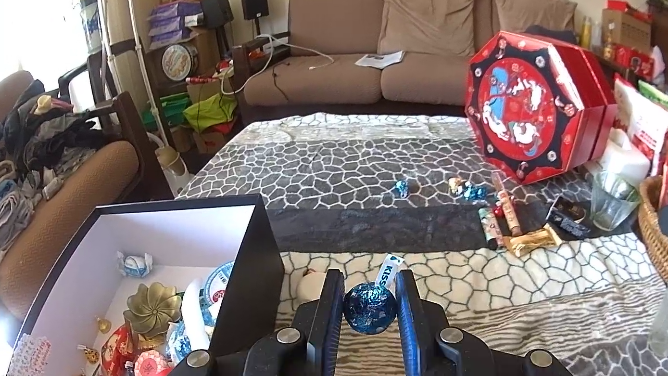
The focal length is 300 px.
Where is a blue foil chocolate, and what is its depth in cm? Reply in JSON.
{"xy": [371, 308], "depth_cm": 10.2}
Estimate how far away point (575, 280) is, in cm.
31.5
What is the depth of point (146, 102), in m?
1.232
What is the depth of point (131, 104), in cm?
74.4
